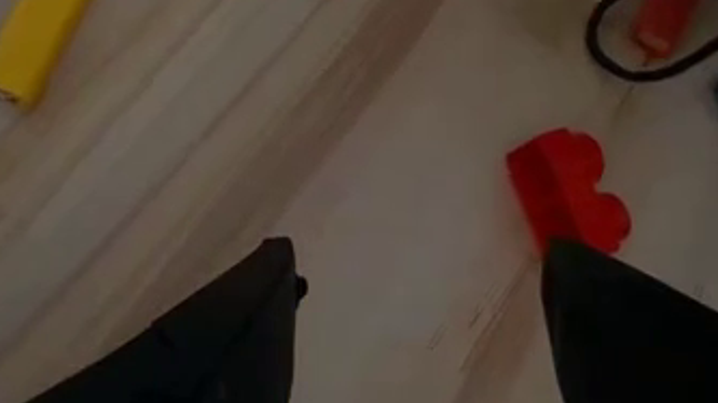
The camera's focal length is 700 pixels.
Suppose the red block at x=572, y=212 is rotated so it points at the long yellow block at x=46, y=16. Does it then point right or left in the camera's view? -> left
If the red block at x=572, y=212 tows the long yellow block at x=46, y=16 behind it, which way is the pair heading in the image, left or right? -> right
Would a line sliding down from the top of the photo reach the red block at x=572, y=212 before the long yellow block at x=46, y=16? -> no
